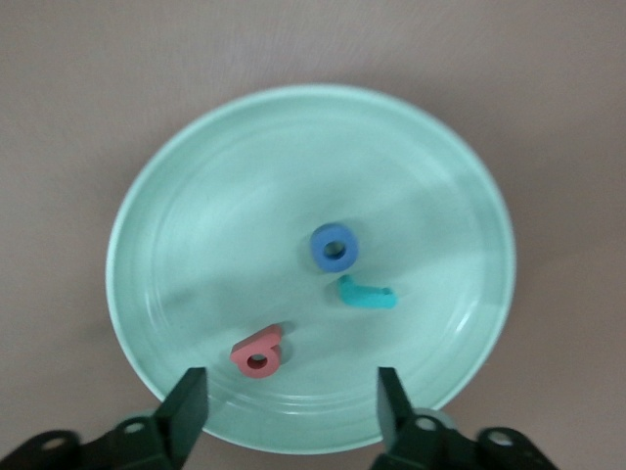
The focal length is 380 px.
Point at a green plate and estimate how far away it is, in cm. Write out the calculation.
Location: (196, 177)
Endpoints: (106, 270), (514, 270)
Size in the image = 514 - 106 = 408 px
True size ~ 19.4 cm
Distance from the camera = focal length * true size / size in the image = 380 * 19.4 / 408 = 18.1 cm
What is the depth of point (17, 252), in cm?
19.0
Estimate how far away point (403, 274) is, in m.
0.203
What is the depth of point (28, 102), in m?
0.168
